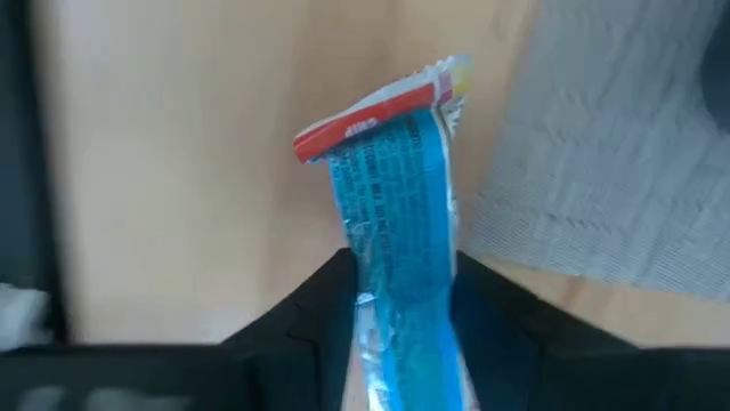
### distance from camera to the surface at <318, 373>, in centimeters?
approximately 7.2cm

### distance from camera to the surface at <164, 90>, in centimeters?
approximately 10.4cm

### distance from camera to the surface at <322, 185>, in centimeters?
approximately 11.4cm

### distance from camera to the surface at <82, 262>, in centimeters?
approximately 12.8cm

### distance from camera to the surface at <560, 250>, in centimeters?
approximately 12.0cm

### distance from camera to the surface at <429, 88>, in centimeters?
approximately 7.8cm

